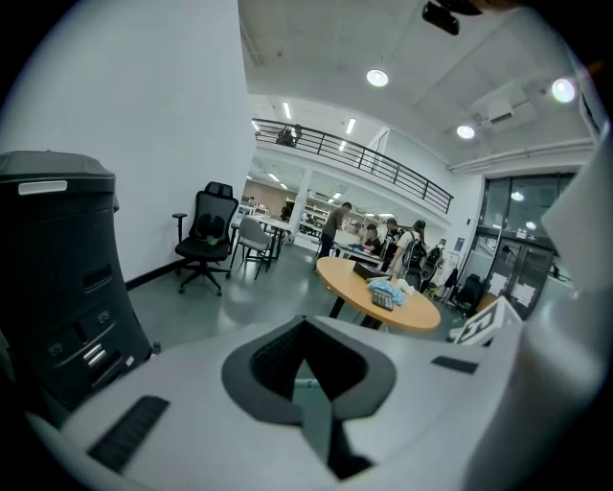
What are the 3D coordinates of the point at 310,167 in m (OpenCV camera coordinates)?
(0.110, -2.192, 3.760)

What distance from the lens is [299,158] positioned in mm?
3704

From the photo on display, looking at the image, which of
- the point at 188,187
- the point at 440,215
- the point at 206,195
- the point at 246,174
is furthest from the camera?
the point at 440,215

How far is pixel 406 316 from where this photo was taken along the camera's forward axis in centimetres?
63.4

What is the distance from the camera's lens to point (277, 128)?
340.8cm

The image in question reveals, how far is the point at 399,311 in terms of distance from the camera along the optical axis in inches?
26.90

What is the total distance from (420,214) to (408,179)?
42.29 inches

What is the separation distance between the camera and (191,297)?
1.124 m

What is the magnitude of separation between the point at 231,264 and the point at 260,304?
2.599 ft

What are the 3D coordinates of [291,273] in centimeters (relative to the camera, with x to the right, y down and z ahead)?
(-26.9, 50.2, 251.5)

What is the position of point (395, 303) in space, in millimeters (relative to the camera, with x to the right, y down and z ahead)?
(514, 339, 734)

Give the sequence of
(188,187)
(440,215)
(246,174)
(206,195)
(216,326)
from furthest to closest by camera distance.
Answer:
(440,215) → (246,174) → (206,195) → (188,187) → (216,326)

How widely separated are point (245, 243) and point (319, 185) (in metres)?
3.231

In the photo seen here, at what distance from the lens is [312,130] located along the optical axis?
349.4 centimetres

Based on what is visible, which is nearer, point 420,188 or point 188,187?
point 188,187

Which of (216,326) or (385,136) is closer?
(216,326)

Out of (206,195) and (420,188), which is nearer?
(206,195)

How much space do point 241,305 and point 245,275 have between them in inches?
23.91

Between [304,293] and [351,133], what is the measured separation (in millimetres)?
4735

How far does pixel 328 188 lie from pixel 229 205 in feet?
10.972

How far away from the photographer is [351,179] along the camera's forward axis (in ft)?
12.242

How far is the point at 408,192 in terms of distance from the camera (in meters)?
3.481

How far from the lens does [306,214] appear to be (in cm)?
457.3
